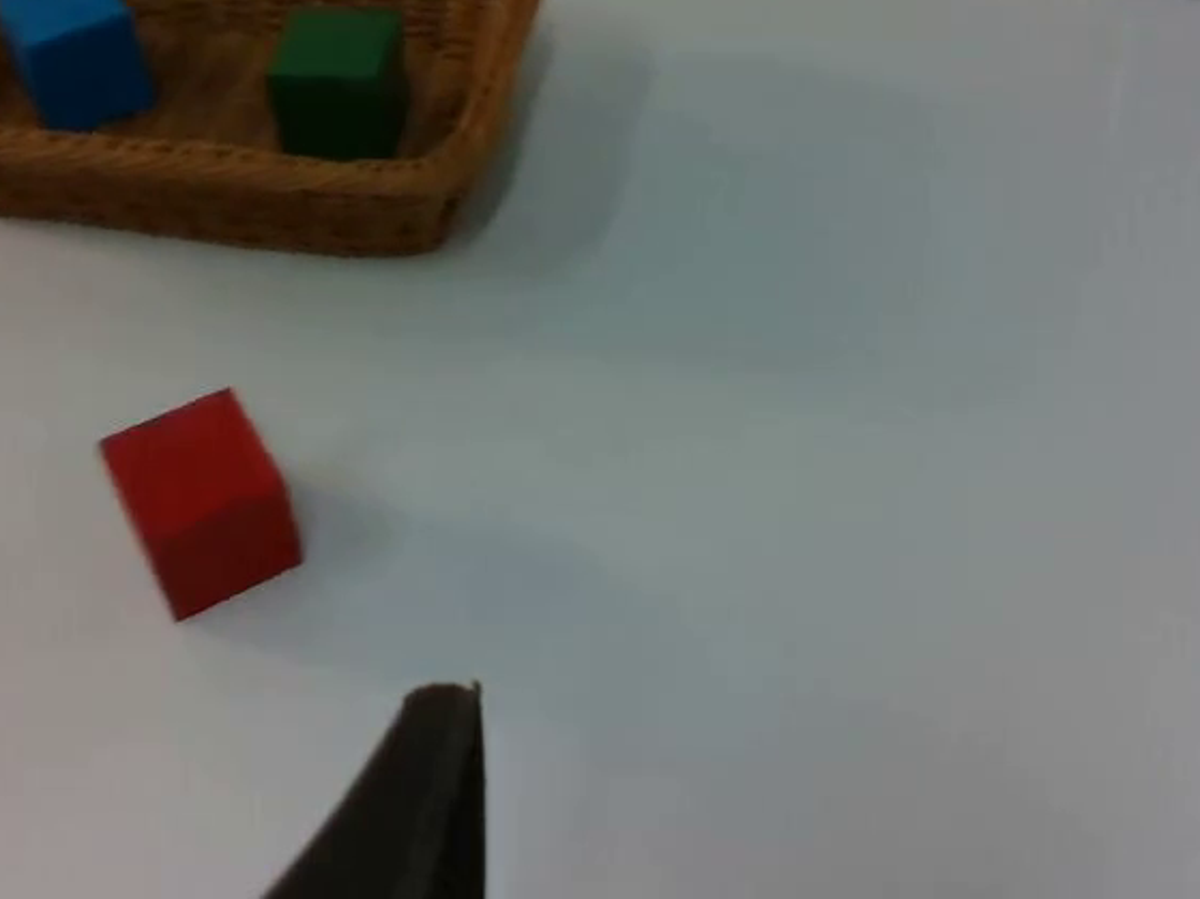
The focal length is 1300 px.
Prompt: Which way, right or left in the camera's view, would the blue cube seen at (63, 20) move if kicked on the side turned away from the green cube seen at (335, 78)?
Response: right

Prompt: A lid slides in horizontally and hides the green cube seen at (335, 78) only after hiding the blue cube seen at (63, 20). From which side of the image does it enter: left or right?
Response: left

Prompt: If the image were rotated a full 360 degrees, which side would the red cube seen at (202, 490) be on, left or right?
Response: left

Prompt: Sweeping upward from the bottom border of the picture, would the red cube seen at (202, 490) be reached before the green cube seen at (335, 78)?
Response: yes

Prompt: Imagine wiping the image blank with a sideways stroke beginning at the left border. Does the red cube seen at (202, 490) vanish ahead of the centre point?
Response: yes

